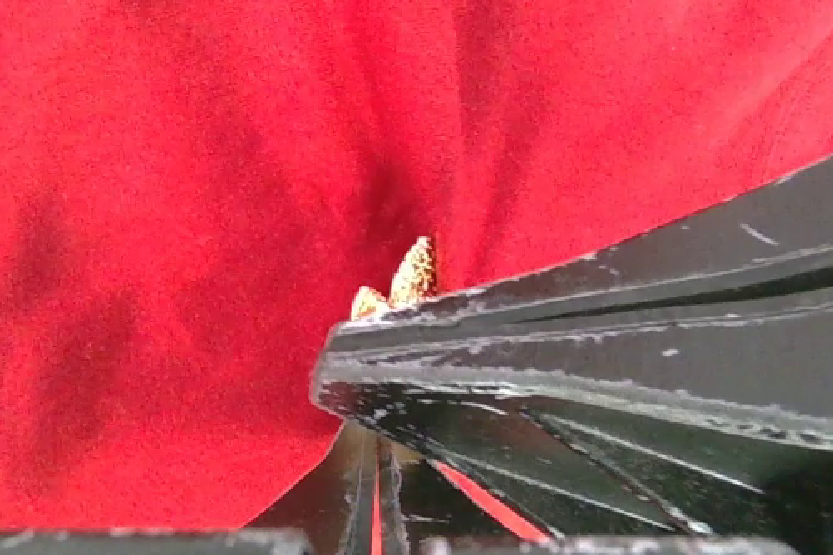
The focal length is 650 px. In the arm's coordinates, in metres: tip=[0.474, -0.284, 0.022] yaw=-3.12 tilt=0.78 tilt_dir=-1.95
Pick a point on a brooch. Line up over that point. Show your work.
Brooch: at (409, 278)
Spot straight below the gripper: (376, 417)
Gap right in the picture ≈ 0.007 m
Gap up in the picture ≈ 0.032 m
Picture right, in the arm's axes = (cos(yaw), sin(yaw)) = (cos(-3.12), sin(-3.12)) = (-1.000, -0.022)
Picture up, in the arm's axes = (-sin(yaw), cos(yaw)) = (0.022, -1.000)
Move = gap right · picture right + gap up · picture up = 0.007 · (-1.000, -0.022) + 0.032 · (0.022, -1.000) = (-0.006, -0.032) m
Goal = tip + move = (0.474, -0.284) + (-0.006, -0.032) = (0.468, -0.316) m
Length of the move = √((-0.006)² + (-0.032)²) = 0.033 m
Lined up before the move (within 0.02 m)? 0.033 ≥ 0.02, so no
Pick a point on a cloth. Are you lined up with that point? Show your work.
Cloth: at (97, 186)
Spot straight below the gripper: (376, 417)
Gap right in the picture ≈ -0.055 m
Gap up in the picture ≈ 0.051 m
Picture right, in the arm's axes = (cos(yaw), sin(yaw)) = (cos(-3.12), sin(-3.12)) = (-1.000, -0.022)
Picture up, in the arm's axes = (-sin(yaw), cos(yaw)) = (0.022, -1.000)
Move = gap right · picture right + gap up · picture up = -0.055 · (-1.000, -0.022) + 0.051 · (0.022, -1.000) = (0.056, -0.050) m
Goal = tip + move = (0.474, -0.284) + (0.056, -0.050) = (0.530, -0.334) m
Length of the move = √(0.056² + (-0.050)²) = 0.075 m
Lined up (within 0.02 m)? 0.075 ≥ 0.02, so no
